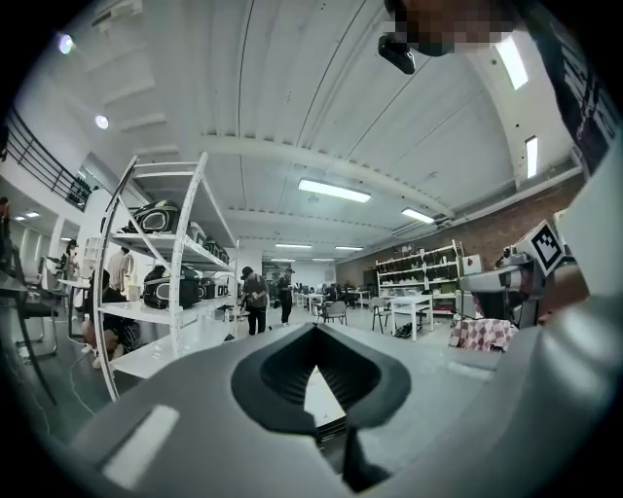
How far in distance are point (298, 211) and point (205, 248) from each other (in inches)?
95.62

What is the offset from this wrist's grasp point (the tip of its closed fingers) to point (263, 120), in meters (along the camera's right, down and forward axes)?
(-0.545, -1.490, 1.145)

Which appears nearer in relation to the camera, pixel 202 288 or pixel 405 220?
pixel 202 288

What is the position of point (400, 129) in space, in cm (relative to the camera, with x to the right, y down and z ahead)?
(106.6, -146.9, 132.4)

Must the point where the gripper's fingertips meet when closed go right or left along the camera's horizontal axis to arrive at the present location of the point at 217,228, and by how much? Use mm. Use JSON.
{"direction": "left", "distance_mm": 1077}

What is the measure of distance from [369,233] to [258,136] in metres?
4.147

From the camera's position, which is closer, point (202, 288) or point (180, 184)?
point (180, 184)

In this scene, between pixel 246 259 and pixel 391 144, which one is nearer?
pixel 391 144

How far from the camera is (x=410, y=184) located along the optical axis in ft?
7.654

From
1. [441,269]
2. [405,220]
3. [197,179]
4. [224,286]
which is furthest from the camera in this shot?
[405,220]

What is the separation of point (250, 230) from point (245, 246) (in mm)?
1152

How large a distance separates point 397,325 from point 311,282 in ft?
9.991

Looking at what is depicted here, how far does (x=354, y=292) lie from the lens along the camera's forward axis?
501.4cm

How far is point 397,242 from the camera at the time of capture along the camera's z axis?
4771 millimetres

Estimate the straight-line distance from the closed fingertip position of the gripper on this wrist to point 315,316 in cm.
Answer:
502.1

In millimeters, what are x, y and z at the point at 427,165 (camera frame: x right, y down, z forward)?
(1864, -1379, 1824)

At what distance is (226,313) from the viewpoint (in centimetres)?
179.9

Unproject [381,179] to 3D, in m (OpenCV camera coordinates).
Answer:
(1.095, -1.143, 2.093)

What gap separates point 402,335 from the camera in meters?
2.368

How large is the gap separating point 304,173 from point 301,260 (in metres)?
3.476

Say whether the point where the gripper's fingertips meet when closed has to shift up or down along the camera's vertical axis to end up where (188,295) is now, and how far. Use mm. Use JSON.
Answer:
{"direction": "down", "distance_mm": 231}

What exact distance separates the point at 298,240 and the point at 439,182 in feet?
13.918

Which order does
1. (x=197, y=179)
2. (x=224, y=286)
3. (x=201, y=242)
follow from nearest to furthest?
(x=197, y=179) → (x=201, y=242) → (x=224, y=286)

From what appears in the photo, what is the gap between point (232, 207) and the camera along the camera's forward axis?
2988 mm

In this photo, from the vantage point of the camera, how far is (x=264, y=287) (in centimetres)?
280.5

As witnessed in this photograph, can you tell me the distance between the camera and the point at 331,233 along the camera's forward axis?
187.38 inches

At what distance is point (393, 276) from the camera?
4.557 meters
